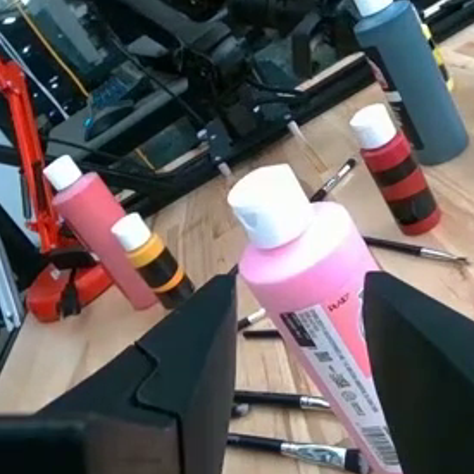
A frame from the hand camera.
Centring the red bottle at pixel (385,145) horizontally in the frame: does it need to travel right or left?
left
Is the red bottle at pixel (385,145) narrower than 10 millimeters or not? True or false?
false
